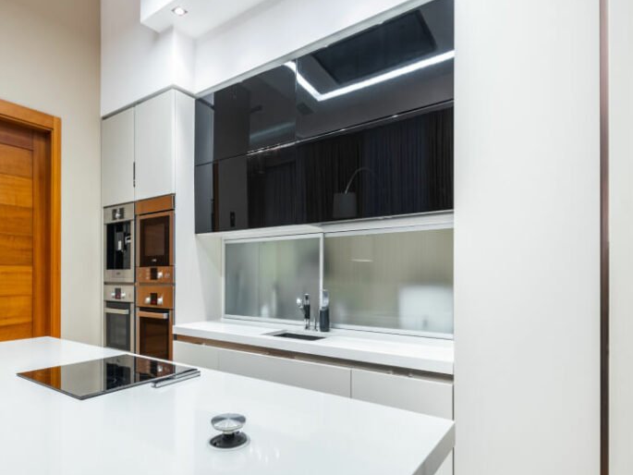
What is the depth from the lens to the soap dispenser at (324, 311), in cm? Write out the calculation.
Opposite edges: (324, 290), (324, 333)
True size across the view ≈ 26.8 cm
Size in the image = 333 - 290 = 43 px
Focal length ≈ 420 px
Distance = focal length × true size / size in the image = 420 × 26.8 / 43 = 261.8 cm
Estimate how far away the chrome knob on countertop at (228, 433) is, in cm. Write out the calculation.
Opposite edges: (209, 440), (247, 440)
True size across the view ≈ 8.2 cm
Size in the image = 247 - 209 = 38 px
Distance = focal length × true size / size in the image = 420 × 8.2 / 38 = 90.6 cm
